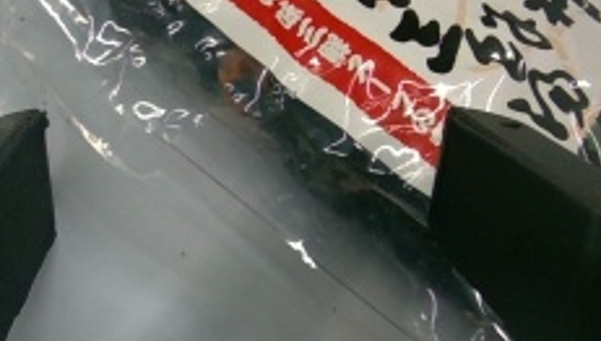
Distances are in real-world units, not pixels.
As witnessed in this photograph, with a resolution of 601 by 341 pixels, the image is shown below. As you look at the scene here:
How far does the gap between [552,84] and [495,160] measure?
4.8 cm

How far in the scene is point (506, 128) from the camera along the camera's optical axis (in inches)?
3.75

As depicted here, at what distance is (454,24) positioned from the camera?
125 mm

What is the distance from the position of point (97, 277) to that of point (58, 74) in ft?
0.122

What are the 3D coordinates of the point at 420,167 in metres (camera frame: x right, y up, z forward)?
(0.022, 0.000, 0.114)

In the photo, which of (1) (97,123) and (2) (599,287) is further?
(1) (97,123)

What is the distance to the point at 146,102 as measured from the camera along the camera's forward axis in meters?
0.099

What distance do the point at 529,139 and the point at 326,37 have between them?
0.042 m

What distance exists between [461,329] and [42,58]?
9.5 cm

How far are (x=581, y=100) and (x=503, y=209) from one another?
0.053m

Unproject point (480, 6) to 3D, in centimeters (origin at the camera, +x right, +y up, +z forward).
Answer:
(3.8, 3.5, 12.9)

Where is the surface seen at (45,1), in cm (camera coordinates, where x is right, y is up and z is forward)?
(-4.6, 3.1, 9.6)

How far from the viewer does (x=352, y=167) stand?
108 mm

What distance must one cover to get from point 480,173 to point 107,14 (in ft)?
0.225

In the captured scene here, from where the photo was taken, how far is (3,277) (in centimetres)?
7.0

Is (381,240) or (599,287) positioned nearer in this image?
(599,287)

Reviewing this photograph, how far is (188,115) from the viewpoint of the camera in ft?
0.331

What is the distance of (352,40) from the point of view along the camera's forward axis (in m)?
0.114

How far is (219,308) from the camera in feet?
0.338

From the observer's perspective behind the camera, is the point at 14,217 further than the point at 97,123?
No

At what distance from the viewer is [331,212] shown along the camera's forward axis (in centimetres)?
11.1
